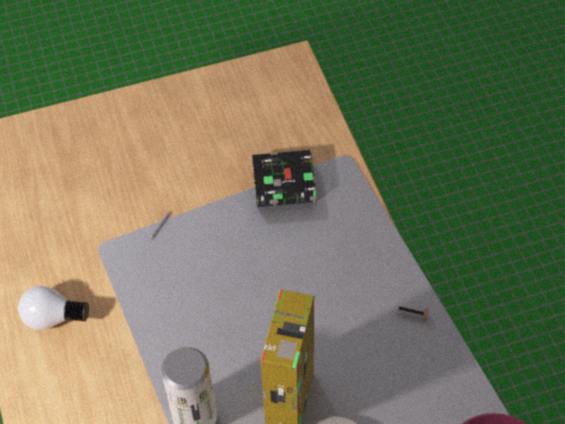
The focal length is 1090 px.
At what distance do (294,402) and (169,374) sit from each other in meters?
0.142

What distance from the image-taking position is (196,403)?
48.42 inches

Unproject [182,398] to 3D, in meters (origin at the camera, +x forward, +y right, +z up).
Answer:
(1.217, -0.111, -0.208)

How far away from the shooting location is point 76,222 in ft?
4.889

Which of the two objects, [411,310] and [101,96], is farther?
[101,96]

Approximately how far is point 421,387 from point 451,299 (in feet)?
3.576

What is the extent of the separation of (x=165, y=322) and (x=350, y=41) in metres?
1.615

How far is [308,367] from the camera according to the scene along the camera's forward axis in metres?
1.275

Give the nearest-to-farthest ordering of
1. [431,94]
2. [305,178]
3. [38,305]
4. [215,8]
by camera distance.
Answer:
[38,305] < [305,178] < [431,94] < [215,8]

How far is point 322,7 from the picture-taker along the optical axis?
293.7 centimetres

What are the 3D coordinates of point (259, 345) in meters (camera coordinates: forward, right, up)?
(1.374, -0.029, -0.168)

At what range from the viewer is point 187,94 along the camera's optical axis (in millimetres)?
1618

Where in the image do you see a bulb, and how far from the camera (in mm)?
(49,308), 1358 mm

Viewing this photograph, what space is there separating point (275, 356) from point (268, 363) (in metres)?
0.011

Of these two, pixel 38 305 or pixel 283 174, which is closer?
pixel 38 305

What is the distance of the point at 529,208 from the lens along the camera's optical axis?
2.544 meters

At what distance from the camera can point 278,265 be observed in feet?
4.731

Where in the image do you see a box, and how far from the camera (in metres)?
(283, 178), 1.489 metres

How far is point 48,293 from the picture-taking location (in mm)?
1365
